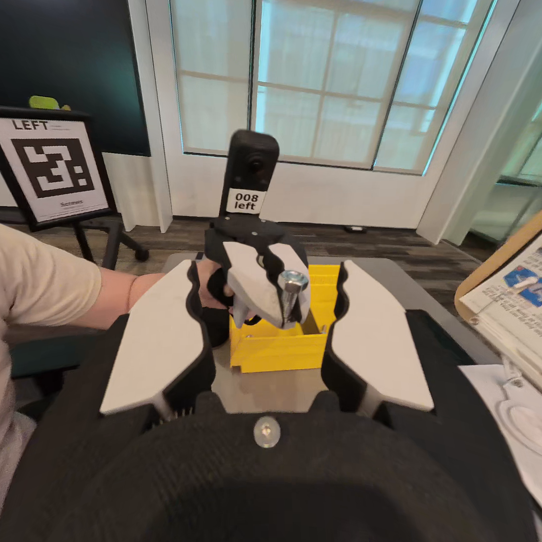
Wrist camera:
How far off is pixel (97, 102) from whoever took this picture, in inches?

42.2 inches

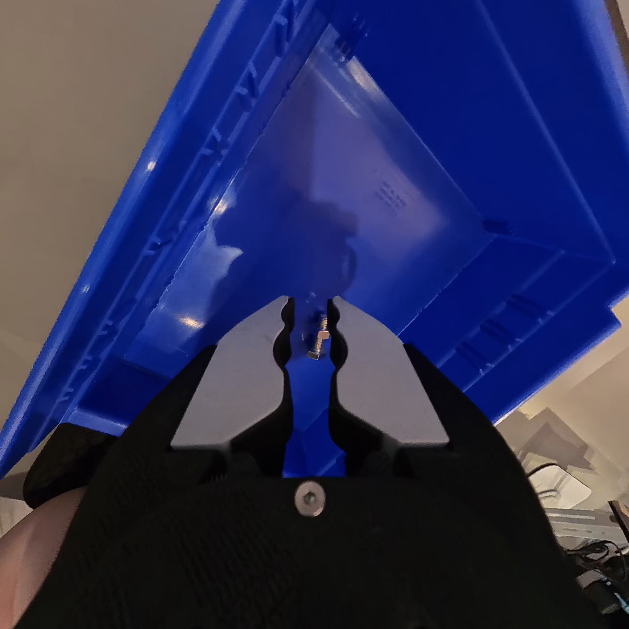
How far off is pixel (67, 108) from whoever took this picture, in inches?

5.6 inches

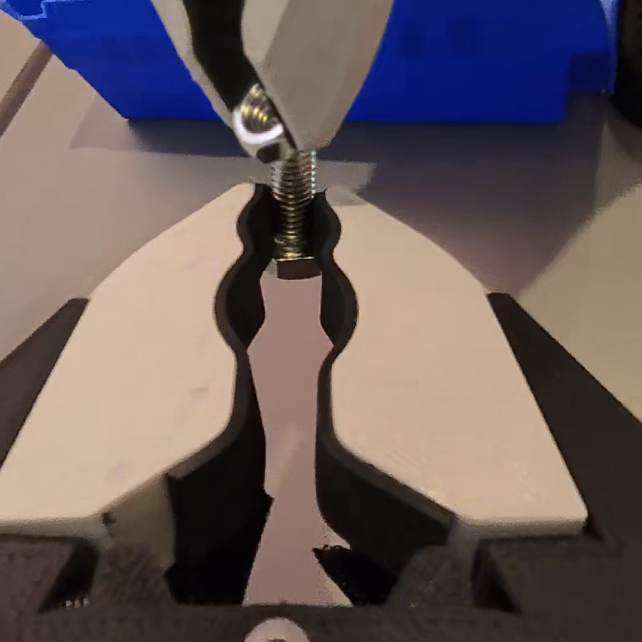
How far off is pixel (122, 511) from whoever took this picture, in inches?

2.7 inches

